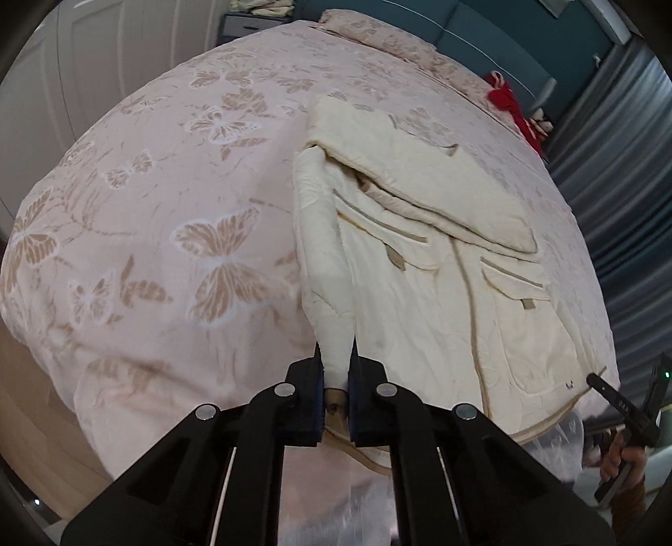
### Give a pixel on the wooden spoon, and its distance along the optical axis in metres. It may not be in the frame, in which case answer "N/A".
N/A

### Going by depth from the camera, is the spot at pixel (221, 128) the nearer one relative to the spot at pixel (535, 269)? Answer yes or no.
Yes.

### So how far is the spot at pixel (119, 216) from the spot at pixel (437, 365)? Roughly is fine.
I'd say 0.37 m.

### Where in the image do you see a cream padded jacket, and how far from the camera (in metres)? It may not be in the frame, in which case answer "N/A".
(424, 269), 0.28 m

